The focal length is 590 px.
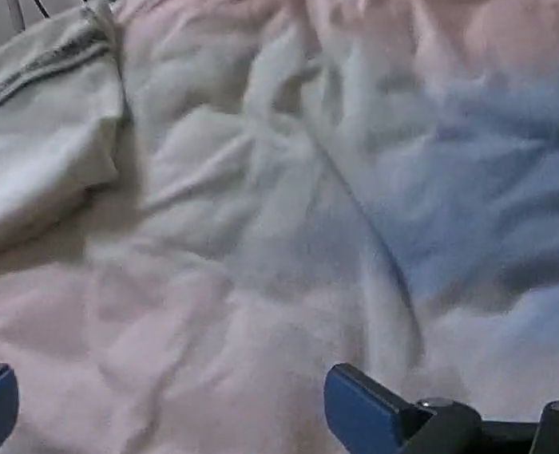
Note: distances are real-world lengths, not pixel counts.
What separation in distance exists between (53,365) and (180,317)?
0.187 ft

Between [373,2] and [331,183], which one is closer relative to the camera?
[331,183]

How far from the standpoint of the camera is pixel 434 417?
93mm

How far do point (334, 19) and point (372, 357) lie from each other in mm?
227

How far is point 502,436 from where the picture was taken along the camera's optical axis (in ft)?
0.295

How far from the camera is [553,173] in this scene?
20.4 centimetres

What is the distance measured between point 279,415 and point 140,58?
0.293 m

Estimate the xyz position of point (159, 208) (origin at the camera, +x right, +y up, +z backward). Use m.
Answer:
(-0.057, 0.009, -0.278)

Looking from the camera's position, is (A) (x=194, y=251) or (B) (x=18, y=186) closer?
(A) (x=194, y=251)

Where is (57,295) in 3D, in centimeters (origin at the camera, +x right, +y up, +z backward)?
(-10.0, -3.1, -25.6)

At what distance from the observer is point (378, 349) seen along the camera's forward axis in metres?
0.184

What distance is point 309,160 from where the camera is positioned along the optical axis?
271 millimetres

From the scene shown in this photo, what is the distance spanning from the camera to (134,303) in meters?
0.235

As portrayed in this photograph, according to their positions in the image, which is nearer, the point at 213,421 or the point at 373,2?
the point at 213,421

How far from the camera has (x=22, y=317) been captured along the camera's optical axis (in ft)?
0.828

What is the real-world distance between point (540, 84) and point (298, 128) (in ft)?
0.391

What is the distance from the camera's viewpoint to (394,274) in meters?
0.205

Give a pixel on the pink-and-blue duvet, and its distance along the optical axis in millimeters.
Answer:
(322, 185), 256 millimeters
